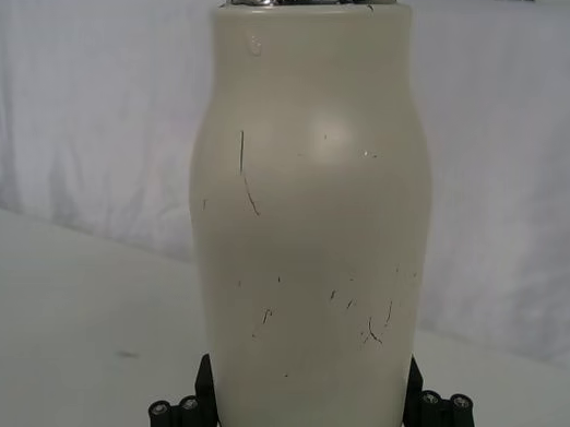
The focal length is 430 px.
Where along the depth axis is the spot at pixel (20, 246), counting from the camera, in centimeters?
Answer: 53.2
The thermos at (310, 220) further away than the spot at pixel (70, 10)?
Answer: Nope
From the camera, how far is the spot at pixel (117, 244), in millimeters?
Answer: 554
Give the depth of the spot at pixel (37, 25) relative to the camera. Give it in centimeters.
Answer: 57.1
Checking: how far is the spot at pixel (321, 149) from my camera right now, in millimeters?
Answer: 94
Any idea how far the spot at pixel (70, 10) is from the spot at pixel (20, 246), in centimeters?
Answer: 30.2
